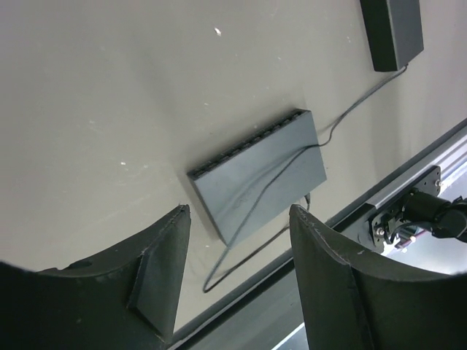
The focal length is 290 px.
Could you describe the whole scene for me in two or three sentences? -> Two dark gripper fingers reach in from the bottom of the view, over a pale, speckled surface. Between and beyond them lies a flat grey box with a dark edge, with a cable looping across it towards a dark block at the top right. Along the right side there is a metal-looking rail with a dark fitting and some small parts near it.
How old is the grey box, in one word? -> Unknown
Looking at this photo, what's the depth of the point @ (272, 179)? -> Looks like 33.2 cm.
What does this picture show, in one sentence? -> It shows a gripper's view of a grey box and a cable lying on a light surface, with a dark block and a rail nearby.
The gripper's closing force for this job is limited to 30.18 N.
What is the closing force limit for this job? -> 30.18 N
